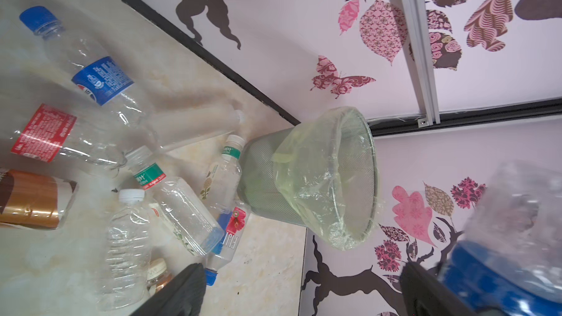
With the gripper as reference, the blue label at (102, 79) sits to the left.
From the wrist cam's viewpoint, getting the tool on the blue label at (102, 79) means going up.
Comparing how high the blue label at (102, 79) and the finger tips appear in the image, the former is higher.
